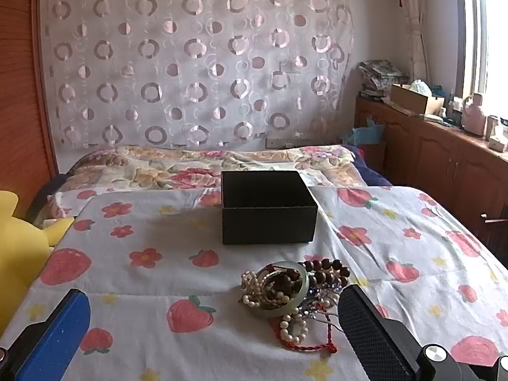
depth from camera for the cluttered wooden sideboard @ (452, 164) ~4.2 feet
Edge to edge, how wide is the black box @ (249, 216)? ~0.4 feet
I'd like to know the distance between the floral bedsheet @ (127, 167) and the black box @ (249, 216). ~3.5 feet
